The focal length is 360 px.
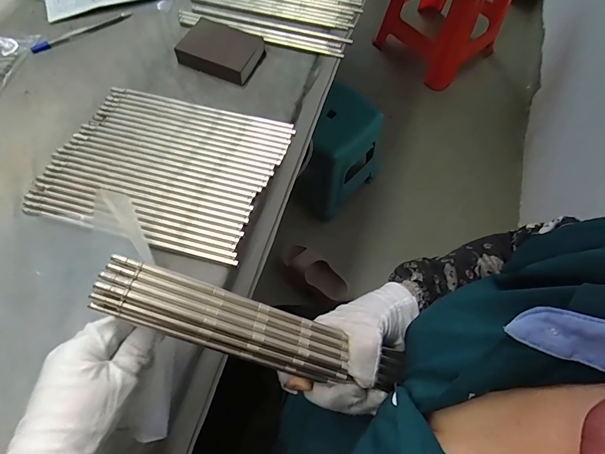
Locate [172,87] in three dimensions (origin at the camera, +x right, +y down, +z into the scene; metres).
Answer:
(-0.169, -0.182, 0.471)

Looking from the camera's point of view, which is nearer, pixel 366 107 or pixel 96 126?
pixel 96 126

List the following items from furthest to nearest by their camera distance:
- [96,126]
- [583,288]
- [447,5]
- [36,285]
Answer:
[447,5]
[96,126]
[36,285]
[583,288]

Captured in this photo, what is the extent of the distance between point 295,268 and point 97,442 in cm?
90.4

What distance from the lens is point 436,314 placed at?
0.875 ft

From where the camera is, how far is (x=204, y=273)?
0.365 m

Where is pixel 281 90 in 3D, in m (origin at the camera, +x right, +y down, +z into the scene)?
(-0.027, -0.176, 0.466)

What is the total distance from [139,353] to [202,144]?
252 millimetres

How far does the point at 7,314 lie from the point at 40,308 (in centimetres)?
3.0

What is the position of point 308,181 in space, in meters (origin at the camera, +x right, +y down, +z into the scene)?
(0.018, -0.139, 1.111)

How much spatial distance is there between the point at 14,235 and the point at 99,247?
96 millimetres

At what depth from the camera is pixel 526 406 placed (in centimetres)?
18.8

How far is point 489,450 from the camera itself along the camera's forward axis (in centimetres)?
18.6

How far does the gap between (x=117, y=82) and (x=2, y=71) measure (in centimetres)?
15.7

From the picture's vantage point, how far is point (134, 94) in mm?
457

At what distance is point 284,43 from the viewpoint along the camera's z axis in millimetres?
512

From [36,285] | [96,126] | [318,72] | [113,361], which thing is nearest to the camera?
[113,361]

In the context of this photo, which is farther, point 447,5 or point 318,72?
point 447,5

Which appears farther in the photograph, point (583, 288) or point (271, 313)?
point (271, 313)

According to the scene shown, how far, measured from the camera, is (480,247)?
14.25 inches

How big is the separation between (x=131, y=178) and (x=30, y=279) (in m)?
0.139

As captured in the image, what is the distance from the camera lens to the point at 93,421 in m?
0.219

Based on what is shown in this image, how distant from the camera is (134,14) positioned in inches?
21.09
